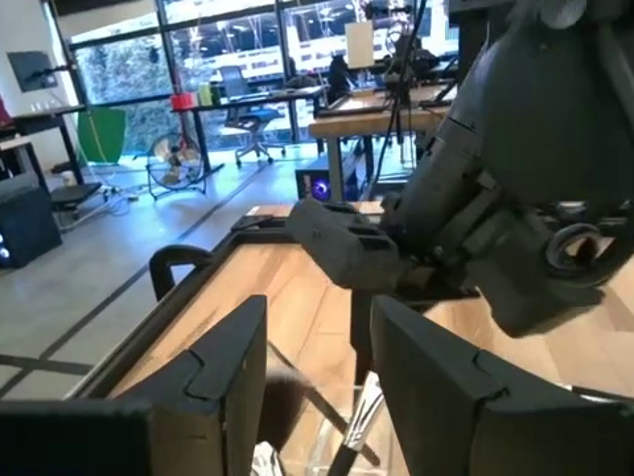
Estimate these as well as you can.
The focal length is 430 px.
**Question:** Which is farther from the spot the photo was taken from, the spot at <419, 415> or the spot at <394, 197>?
[A] the spot at <419, 415>
[B] the spot at <394, 197>
**Answer:** B

**Question:** At what distance from the camera does the spot at <230, 296> appear?
[A] 1029 mm
[B] 557 mm
**Answer:** B

**Question:** Given 200 mm, is the spot at <206, 321> nearer the camera than that?
[A] No
[B] Yes
**Answer:** A

**Question:** How much distance separates the camera from the spot at <222, 40>?
[A] 2299 mm
[B] 6929 mm
[C] 3991 mm
**Answer:** C

**Question:** Quick one: depth of the spot at <465, 373>?
[A] 196 mm
[B] 97 mm
[C] 68 mm
[D] 138 mm
**Answer:** C

**Question:** Give the depth of the spot at <102, 91> relative to the camera.
[A] 7496 mm
[B] 4385 mm
[C] 21905 mm
[D] 12814 mm
**Answer:** B

